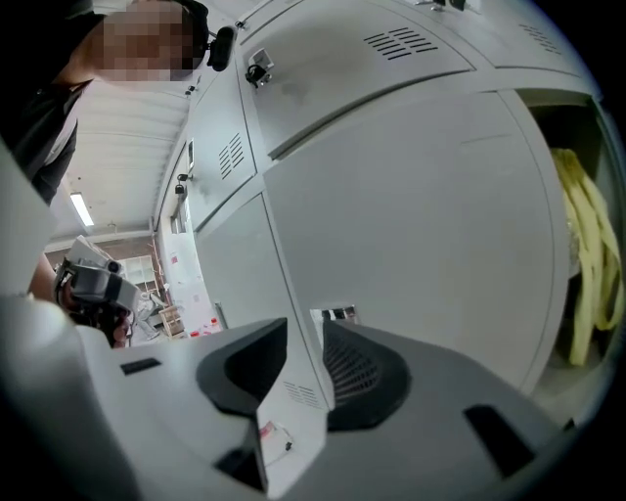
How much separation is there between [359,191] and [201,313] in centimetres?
152.5

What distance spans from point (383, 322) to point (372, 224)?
0.084 meters

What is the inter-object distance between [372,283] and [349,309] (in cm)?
3.2

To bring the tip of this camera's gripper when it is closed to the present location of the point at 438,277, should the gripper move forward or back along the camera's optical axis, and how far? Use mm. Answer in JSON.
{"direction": "back", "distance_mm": 19}

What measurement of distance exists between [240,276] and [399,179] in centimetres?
25.2

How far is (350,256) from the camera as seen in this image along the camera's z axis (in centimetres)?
12.0

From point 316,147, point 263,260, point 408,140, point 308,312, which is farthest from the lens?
point 263,260

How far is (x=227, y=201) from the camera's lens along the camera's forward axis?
23.0 cm

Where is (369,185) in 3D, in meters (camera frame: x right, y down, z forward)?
(0.050, -0.052, 0.108)

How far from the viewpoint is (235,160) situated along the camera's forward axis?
0.673 feet

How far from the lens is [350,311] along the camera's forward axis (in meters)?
0.123

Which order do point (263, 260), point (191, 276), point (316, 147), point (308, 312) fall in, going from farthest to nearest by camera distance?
point (191, 276) → point (263, 260) → point (308, 312) → point (316, 147)

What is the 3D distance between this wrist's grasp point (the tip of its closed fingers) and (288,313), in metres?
0.094

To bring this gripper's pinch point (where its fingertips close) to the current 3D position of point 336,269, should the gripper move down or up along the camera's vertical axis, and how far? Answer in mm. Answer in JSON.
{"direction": "up", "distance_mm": 36}

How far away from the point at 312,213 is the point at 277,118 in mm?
136

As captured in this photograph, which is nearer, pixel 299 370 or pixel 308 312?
pixel 308 312

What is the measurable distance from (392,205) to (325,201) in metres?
0.056

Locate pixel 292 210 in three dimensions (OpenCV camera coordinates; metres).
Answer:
(-0.014, -0.039, 0.142)

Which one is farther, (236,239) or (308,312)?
(236,239)

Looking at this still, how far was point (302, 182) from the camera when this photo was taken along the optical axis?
5.23 inches

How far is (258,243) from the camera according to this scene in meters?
0.199

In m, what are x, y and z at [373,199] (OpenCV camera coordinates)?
(0.052, -0.040, 0.108)

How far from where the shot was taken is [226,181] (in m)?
0.223

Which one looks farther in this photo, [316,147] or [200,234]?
[200,234]

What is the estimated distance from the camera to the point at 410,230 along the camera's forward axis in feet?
0.315

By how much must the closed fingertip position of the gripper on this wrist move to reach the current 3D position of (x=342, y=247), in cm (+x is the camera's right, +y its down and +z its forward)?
(3.7, -5.6, 1.7)

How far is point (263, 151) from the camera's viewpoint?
0.563 feet
